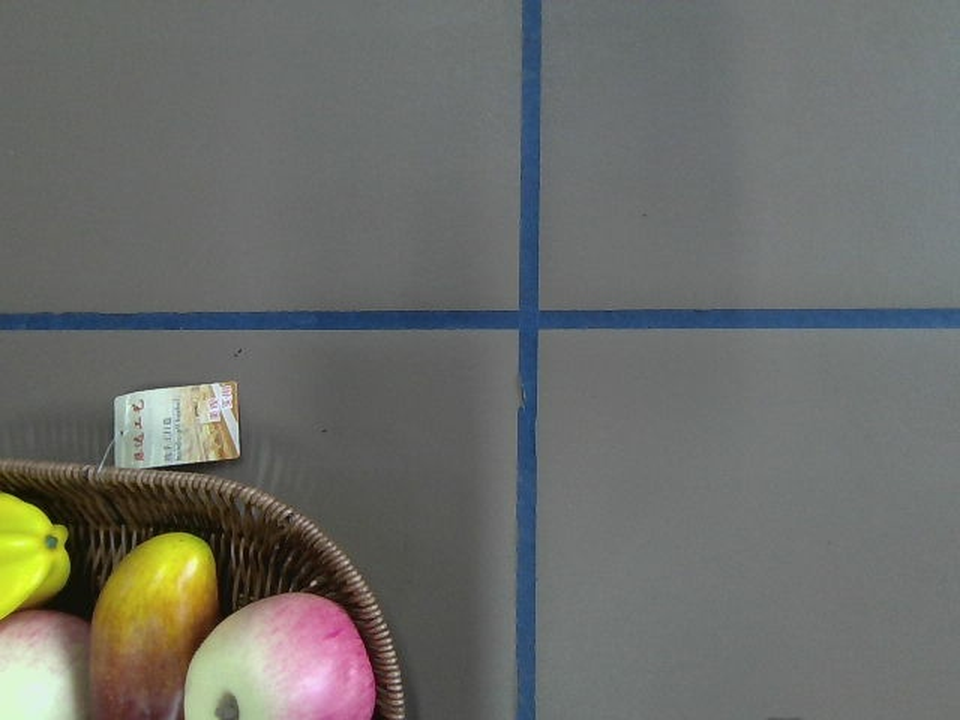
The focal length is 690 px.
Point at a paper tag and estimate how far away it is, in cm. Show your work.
Location: (176, 423)
Endpoints: (115, 432), (238, 420)
Span in pixels = √((238 - 115)² + (432 - 420)²) = 124 px
Real span ≈ 7.0 cm
Depth = focal length · real span / span in pixels = 690 · 7.0 / 124 = 39.0 cm
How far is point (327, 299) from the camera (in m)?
0.378
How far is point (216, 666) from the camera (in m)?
0.288
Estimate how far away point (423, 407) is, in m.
0.370
